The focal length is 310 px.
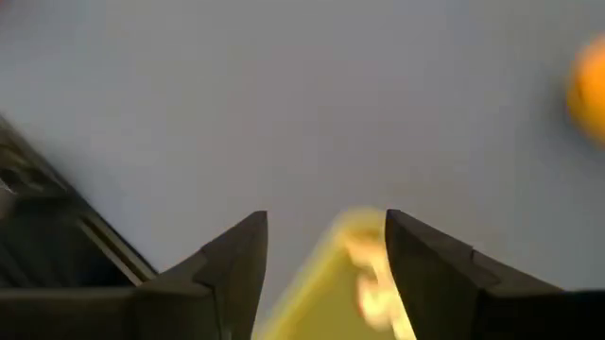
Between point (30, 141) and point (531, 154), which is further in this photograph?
point (30, 141)

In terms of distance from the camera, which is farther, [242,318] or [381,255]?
[381,255]

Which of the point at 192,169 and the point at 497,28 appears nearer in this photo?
the point at 497,28

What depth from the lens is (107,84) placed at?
0.971 ft

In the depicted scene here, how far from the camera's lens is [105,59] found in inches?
11.76

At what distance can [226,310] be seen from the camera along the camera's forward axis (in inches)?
2.40

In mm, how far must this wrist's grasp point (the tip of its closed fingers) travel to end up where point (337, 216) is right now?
118

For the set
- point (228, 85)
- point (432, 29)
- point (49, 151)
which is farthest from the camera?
point (49, 151)

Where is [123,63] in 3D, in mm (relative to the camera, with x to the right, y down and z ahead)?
(-171, -101, 292)

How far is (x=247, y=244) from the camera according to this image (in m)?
0.075

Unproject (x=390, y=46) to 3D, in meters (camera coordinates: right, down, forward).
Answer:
(0.065, -0.089, 0.222)

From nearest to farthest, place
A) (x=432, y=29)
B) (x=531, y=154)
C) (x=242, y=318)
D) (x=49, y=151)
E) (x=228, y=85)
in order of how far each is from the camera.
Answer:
(x=242, y=318)
(x=531, y=154)
(x=432, y=29)
(x=228, y=85)
(x=49, y=151)

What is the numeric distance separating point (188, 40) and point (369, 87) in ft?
0.548

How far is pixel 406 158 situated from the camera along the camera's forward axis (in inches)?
8.42

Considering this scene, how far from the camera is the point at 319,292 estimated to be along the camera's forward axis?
8.65 inches

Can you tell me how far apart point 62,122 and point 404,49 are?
33.1 centimetres

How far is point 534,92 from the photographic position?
0.194 metres

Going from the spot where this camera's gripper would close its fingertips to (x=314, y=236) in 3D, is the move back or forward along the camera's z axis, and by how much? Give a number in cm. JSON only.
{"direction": "forward", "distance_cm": 12.0}

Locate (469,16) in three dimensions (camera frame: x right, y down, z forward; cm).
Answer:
(11.5, -10.5, 20.8)

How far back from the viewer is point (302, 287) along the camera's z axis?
0.226 meters

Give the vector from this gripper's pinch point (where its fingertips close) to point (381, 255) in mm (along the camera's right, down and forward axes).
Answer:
(43, 40, 98)

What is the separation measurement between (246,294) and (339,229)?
0.514 feet

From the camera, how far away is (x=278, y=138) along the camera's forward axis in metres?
0.242

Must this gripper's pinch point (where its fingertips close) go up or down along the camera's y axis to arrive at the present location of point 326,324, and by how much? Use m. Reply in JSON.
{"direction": "down", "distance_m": 0.091}

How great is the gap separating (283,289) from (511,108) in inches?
7.98

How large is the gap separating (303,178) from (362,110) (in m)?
0.066

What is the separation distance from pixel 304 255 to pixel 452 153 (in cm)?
12.6
